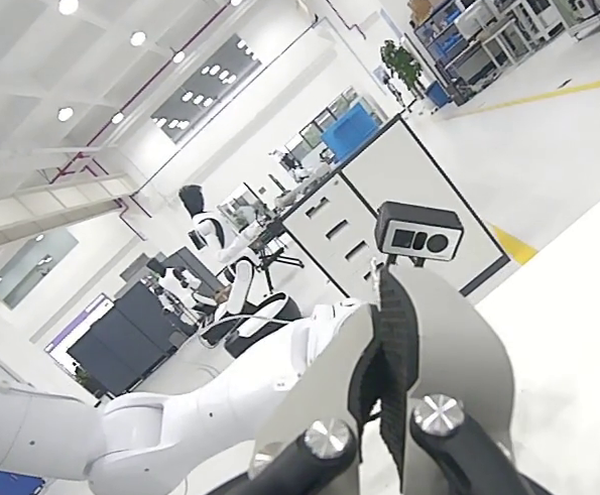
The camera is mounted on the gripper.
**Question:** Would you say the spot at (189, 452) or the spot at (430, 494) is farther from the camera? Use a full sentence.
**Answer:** Between the spot at (189, 452) and the spot at (430, 494), the greater distance from the camera belongs to the spot at (189, 452).

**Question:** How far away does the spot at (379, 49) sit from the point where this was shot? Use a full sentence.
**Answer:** From where the picture was taken, the spot at (379, 49) is about 6.16 metres away.

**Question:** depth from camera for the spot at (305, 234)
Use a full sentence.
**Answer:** The range from the camera to the spot at (305, 234) is 2.00 metres.

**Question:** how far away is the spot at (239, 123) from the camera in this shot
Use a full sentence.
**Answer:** The spot at (239, 123) appears at a camera distance of 6.36 metres.

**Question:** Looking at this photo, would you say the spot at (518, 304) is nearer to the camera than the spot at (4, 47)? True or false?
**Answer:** true

